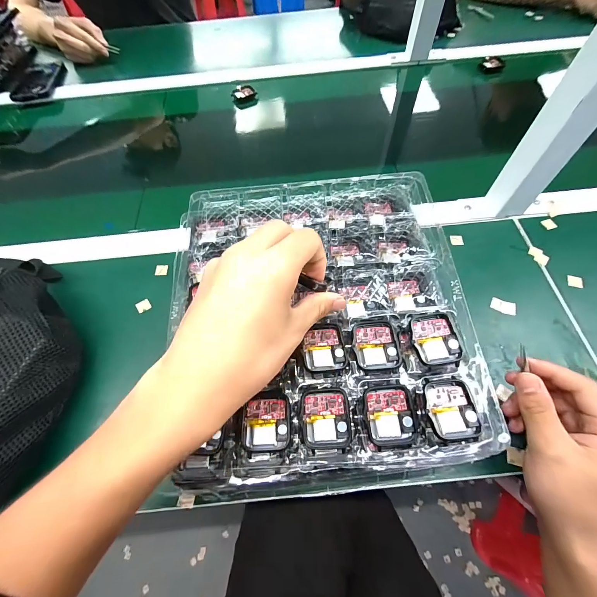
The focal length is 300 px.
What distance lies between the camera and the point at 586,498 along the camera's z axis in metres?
0.217

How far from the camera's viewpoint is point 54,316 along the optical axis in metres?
0.320

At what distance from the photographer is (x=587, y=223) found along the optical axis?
0.405 m

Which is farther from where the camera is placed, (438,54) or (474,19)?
(474,19)

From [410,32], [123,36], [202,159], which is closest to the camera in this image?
[410,32]

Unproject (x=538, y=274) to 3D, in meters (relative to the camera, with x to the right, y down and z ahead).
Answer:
(0.301, -0.030, 0.372)

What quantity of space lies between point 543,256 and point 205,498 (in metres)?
0.481

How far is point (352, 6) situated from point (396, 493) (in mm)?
1288

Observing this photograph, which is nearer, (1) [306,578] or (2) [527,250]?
(1) [306,578]

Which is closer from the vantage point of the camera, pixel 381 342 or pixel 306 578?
pixel 381 342

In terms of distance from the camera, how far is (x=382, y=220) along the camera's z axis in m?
0.340

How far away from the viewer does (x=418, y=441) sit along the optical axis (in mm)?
224

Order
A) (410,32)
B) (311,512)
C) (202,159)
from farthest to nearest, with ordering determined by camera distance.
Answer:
(202,159)
(410,32)
(311,512)

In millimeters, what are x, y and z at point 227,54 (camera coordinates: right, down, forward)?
(-209, -721, 879)

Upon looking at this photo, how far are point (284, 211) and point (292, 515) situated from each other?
1.257 feet

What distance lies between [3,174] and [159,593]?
1.198 m

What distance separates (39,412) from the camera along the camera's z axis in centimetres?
28.7

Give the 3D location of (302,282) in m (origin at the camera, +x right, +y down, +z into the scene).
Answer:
(0.003, -0.013, 0.231)

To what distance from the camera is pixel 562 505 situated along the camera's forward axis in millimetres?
223

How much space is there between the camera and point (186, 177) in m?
1.284

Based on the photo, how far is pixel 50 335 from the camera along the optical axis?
0.992 feet

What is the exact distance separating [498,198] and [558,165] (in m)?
0.067

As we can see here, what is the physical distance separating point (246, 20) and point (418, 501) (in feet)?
4.785
